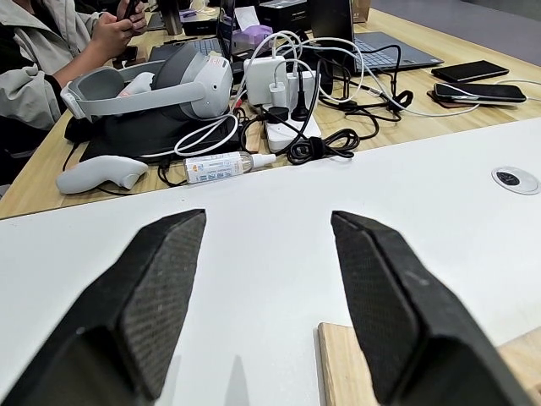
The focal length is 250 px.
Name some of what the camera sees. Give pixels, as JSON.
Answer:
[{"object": "round cable port", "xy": [514, 178]}]

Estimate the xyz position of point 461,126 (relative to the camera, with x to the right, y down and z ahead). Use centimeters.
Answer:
(36.1, -15.5, 47.9)

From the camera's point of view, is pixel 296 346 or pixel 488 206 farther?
pixel 488 206

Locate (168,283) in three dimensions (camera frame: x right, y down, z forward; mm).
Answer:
(-27, 20, 69)

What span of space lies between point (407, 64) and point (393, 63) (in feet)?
0.117

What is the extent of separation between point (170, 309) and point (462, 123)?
60.3 centimetres

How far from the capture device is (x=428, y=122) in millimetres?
496

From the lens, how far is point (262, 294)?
0.271 m

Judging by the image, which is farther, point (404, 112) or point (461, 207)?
point (404, 112)

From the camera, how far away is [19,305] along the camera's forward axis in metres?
0.278

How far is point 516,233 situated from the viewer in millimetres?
303

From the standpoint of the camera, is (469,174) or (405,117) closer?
(469,174)

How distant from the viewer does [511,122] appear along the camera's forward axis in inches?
18.30

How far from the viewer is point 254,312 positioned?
10.17 inches

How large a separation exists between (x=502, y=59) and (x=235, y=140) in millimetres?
805

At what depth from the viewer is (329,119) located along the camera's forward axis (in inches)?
20.76

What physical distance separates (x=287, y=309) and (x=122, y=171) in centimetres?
30.9

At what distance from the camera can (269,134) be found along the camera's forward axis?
0.451 metres
